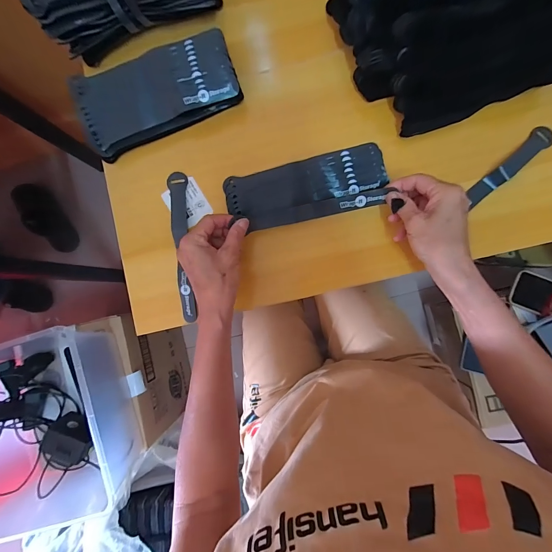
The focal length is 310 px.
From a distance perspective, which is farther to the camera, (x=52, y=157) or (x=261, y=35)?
(x=52, y=157)

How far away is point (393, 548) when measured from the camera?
16.9 cm

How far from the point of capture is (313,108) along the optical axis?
413 millimetres

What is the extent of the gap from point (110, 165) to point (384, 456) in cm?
45.6

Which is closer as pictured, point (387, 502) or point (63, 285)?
point (387, 502)

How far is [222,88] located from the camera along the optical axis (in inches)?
14.66

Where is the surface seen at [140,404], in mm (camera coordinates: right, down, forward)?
(-279, 264, 632)

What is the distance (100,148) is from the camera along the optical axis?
38.9 centimetres

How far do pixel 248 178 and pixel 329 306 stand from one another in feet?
0.755

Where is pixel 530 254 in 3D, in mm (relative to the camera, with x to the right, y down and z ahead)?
(688, -58, 829)

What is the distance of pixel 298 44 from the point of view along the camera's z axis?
0.404 metres

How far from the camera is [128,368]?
629mm

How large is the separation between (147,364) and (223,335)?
46.6cm

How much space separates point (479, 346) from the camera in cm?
31.8

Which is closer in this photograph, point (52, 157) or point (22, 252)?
point (52, 157)

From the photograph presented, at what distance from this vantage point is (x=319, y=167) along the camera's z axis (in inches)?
15.30

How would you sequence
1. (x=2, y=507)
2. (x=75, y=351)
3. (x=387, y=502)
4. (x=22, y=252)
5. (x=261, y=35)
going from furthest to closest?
(x=22, y=252)
(x=2, y=507)
(x=75, y=351)
(x=261, y=35)
(x=387, y=502)

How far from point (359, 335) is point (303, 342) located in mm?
87

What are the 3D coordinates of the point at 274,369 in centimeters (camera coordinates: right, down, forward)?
(-0.2, 14.3, 47.1)

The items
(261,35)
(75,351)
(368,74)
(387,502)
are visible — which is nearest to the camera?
(387,502)

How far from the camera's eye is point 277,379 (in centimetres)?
46.8

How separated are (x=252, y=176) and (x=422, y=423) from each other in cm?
32.7

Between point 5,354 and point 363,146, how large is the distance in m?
0.792
